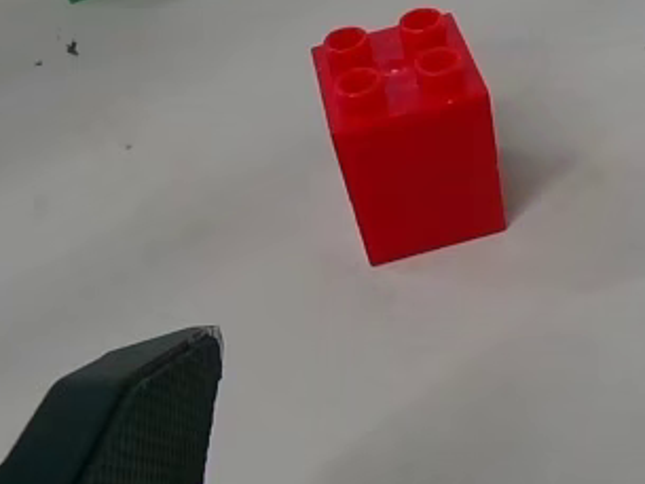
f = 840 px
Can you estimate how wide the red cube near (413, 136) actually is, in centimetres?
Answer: The width of the red cube near (413, 136) is 3.0 cm.
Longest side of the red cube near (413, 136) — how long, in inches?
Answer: The true length of the red cube near (413, 136), not its pixel size, is 1.8 in.
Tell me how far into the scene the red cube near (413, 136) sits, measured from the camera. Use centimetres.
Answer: The z-distance from the camera to the red cube near (413, 136) is 15.6 cm.
